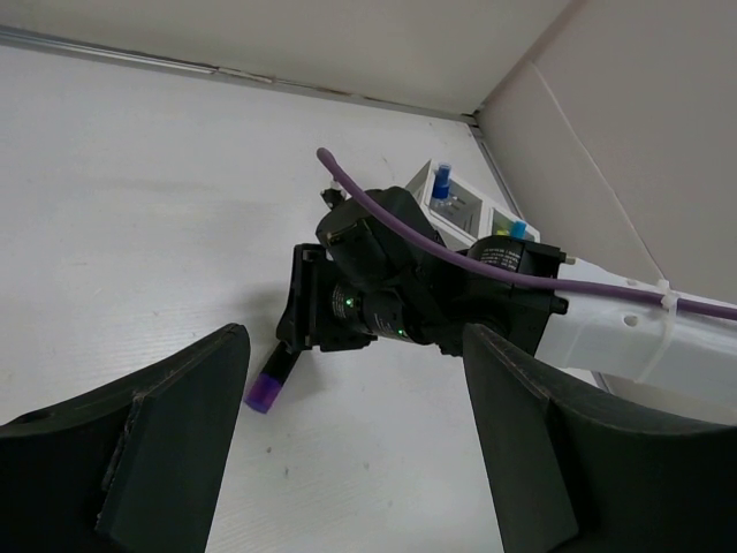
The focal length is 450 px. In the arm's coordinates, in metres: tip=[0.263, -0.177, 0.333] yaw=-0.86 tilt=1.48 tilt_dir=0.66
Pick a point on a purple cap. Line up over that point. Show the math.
Purple cap: at (265, 392)
Going straight down, the gripper lands at: (182, 479)
Error right in the image ≈ 0.058 m
Error up in the image ≈ 0.082 m
Image right, in the arm's axes = (cos(yaw), sin(yaw)) = (cos(-0.86), sin(-0.86)) = (0.652, -0.758)
Image up, in the arm's axes = (-sin(yaw), cos(yaw)) = (0.758, 0.652)
Move = error right * image right + error up * image up = 0.058 * (0.652, -0.758) + 0.082 * (0.758, 0.652) = (0.100, 0.010) m
Goal = tip + move = (0.263, -0.177) + (0.100, 0.010) = (0.363, -0.167) m
Distance to move = sqrt(0.100^2 + 0.010^2) = 0.100 m
Lined up to begin with (within 0.02 m)? 0.100 >= 0.02, so no
